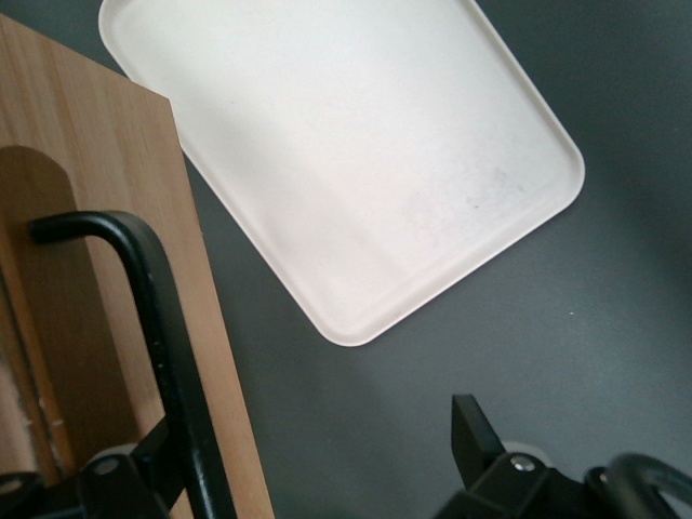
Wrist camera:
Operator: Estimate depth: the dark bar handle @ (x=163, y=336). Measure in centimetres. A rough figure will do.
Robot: 11 centimetres.
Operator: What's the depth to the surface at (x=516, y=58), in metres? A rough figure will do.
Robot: 0.34 metres.
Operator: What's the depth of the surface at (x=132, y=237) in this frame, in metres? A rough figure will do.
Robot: 0.12 metres.
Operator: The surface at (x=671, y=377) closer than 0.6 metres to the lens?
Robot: Yes.
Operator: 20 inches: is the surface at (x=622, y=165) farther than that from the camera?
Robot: No.
